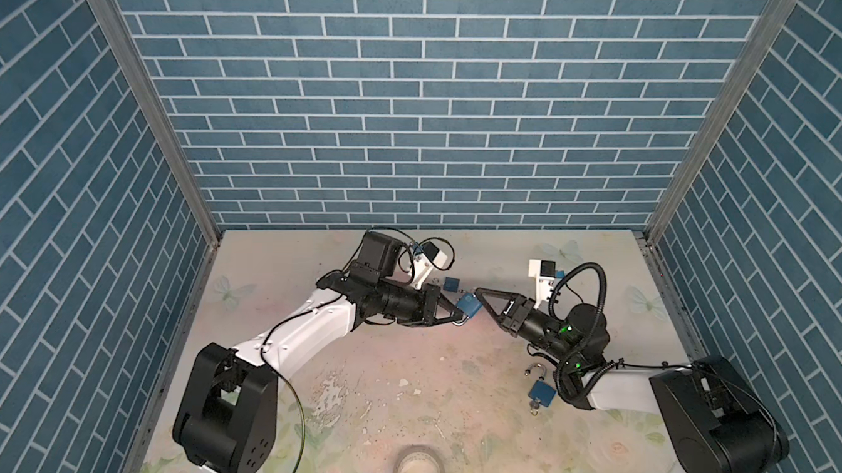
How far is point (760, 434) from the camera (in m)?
0.486
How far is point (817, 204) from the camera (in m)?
0.766
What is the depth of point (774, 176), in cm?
86.0
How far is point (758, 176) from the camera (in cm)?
89.3
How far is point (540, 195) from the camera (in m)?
1.172
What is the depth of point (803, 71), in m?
0.801
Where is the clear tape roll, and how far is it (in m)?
(419, 471), 0.848 m
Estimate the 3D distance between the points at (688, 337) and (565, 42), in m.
0.725
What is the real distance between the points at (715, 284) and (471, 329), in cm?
55.0
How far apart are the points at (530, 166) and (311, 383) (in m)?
0.709
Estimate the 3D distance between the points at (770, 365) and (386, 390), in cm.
73.2
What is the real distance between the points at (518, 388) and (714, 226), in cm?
57.5
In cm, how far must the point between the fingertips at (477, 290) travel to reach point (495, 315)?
6.0
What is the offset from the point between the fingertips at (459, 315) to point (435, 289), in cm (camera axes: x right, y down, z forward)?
-4.6, -4.8, -6.6
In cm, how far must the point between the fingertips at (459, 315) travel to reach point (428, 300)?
10.5
